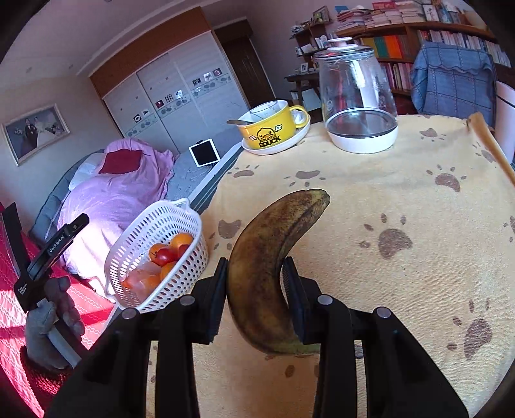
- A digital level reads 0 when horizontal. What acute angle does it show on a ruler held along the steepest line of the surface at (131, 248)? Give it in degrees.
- 76 degrees
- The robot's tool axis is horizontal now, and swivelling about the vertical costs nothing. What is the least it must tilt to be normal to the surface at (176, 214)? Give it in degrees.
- 17 degrees
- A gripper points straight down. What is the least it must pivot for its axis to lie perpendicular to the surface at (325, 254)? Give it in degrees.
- 0 degrees
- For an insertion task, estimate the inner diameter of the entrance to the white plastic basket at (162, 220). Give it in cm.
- 17 cm
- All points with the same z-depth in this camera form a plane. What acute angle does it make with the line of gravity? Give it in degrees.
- 38 degrees
